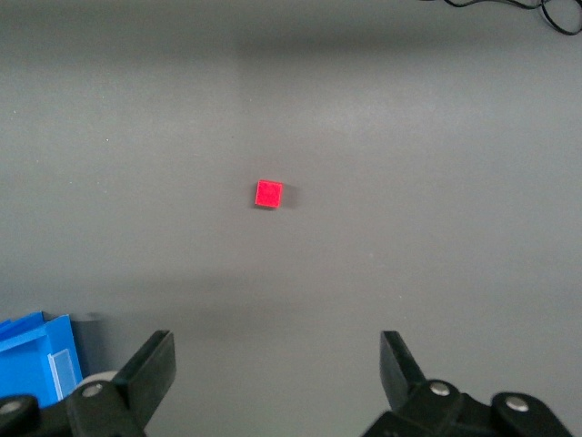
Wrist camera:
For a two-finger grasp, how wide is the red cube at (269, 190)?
approx. 3.9 cm
